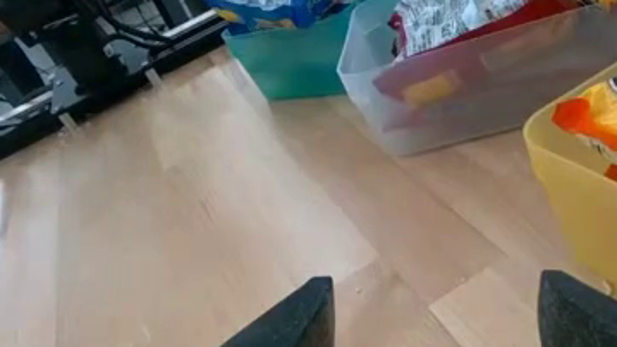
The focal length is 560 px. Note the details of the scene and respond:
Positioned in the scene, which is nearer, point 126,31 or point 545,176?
point 545,176

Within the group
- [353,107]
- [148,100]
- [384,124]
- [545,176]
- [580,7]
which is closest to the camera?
[545,176]

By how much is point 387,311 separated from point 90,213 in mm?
309

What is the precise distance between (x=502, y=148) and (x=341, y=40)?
17.3 centimetres

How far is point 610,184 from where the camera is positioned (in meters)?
0.18

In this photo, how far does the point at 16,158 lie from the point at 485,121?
0.55m

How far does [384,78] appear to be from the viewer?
0.33 meters

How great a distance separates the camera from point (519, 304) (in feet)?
0.76

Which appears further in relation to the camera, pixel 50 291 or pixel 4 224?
pixel 4 224

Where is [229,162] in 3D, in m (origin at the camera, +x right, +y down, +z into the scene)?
(-0.061, -0.008, 0.459)

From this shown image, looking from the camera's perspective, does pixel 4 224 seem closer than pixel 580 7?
No

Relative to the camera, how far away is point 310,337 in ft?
0.26

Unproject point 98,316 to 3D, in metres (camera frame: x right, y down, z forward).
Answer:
(-0.127, 0.089, 0.356)

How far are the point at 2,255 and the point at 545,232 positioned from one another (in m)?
0.43

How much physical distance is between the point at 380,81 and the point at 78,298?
9.57 inches

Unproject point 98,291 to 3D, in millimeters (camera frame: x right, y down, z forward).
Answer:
(-135, 78, 380)

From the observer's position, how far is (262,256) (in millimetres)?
338

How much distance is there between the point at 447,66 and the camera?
1.029 feet

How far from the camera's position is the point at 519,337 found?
0.22 meters

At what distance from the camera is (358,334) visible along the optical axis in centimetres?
25.7

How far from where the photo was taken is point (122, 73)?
0.69 metres

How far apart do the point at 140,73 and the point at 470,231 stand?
51.1 cm

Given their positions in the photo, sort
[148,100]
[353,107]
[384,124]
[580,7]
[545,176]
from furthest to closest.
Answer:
[148,100] > [353,107] > [384,124] > [580,7] > [545,176]
